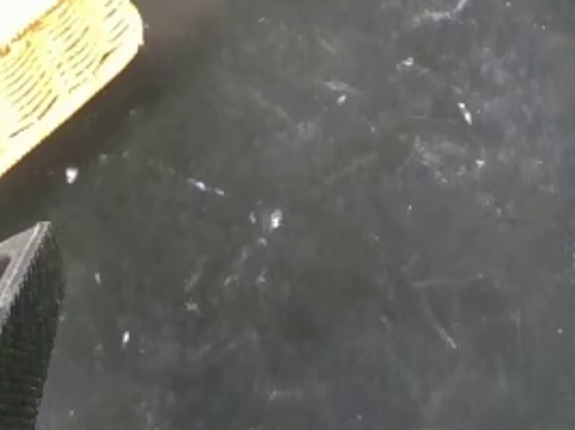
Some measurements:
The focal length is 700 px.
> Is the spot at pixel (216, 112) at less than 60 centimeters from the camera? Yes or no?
yes
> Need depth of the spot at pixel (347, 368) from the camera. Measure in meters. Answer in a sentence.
The estimated depth of the spot at pixel (347, 368) from the camera is 0.270 meters.
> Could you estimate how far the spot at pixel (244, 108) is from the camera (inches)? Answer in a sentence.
Measured from the camera, the spot at pixel (244, 108) is 12.6 inches away.
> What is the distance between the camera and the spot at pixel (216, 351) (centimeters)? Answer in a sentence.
The distance between the lens and the spot at pixel (216, 351) is 27.1 centimeters.
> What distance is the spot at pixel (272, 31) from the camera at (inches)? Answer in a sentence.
In this image, the depth of the spot at pixel (272, 31) is roughly 13.4 inches.
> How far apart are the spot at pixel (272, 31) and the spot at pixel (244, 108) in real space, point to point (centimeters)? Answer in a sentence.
The distance of the spot at pixel (272, 31) from the spot at pixel (244, 108) is about 4.6 centimeters.
